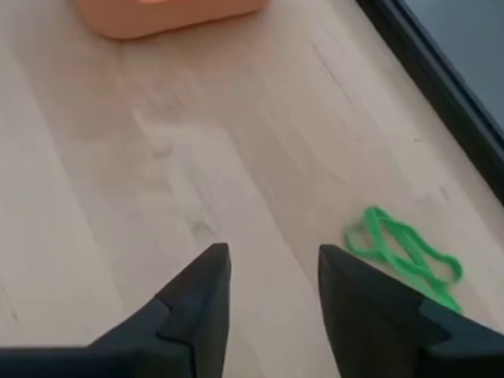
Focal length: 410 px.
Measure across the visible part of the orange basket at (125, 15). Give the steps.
Physical size ≈ 12.6 cm
Opposite edges: (74, 1), (267, 1)
Apparent size = 267 - 74 = 193 px
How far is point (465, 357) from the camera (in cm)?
5.3
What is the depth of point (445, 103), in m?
0.29
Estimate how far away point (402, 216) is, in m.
0.26
